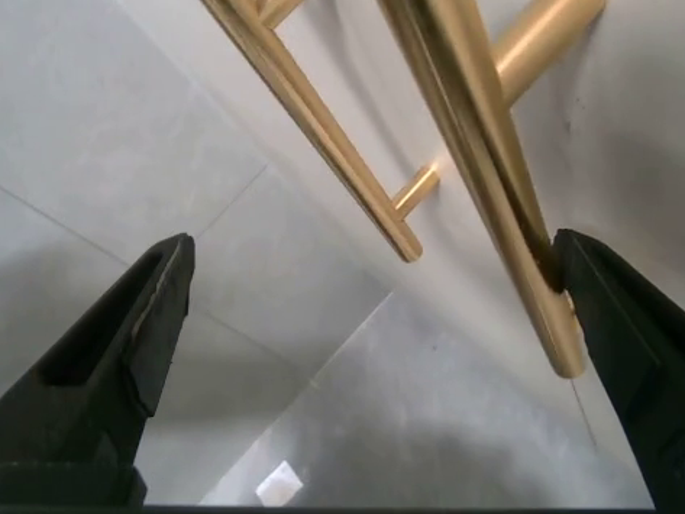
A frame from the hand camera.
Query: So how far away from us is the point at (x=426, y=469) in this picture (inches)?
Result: Approximately 28.6 in
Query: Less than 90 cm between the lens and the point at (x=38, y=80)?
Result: Yes
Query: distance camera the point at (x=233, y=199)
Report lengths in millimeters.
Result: Approximately 560 mm
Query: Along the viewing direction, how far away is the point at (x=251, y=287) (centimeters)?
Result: Approximately 64.9 cm
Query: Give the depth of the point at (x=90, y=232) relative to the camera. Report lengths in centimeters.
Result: Approximately 49.5 cm
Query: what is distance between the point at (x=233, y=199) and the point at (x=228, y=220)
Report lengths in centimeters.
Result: Approximately 2.9 cm
